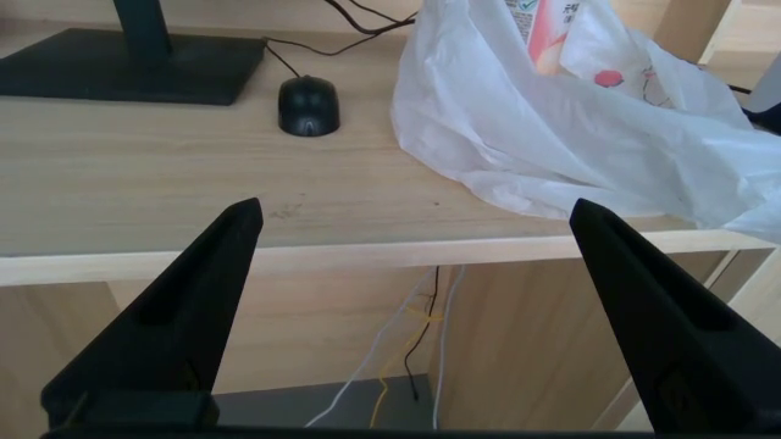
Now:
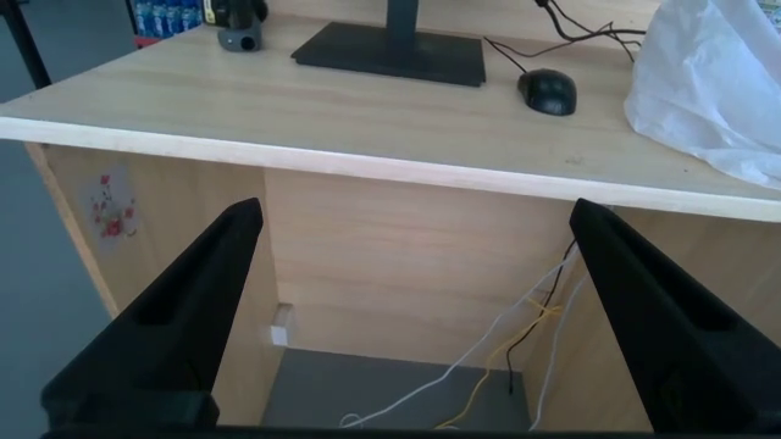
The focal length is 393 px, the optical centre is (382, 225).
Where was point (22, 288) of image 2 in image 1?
out of view
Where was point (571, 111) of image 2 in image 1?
[334, 128]
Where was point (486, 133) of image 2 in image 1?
[180, 178]
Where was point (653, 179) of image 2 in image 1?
[379, 225]
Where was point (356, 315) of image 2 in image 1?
[234, 347]
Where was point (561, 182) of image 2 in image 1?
hidden
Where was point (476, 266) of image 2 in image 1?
[349, 280]
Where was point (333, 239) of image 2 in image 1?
hidden
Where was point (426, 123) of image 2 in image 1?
[97, 173]
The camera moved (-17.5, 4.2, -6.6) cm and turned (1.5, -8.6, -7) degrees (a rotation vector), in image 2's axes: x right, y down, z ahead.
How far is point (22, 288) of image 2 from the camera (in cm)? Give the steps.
In image 1: out of view, so can't triangulate
Depth ≈ 122.2 cm
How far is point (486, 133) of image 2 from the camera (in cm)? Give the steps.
In image 1: (180, 178)
Lens distortion: small
With the camera's turn undone = (180, 178) rotated by (-1.5, 8.6, 7) degrees = (256, 172)
Disparity in x = 256 − 486 = -230 px
Pixels from centre = 256 − 382 = -126 px
Depth = (focal length × move right − pixels from centre × move ahead) / disparity = (393 × (-17.5) − (-126) × (-6.6)) / (-230) = (-6877.5 − 831.6) / (-230) = -7709.1 / (-230) = 33.5 cm
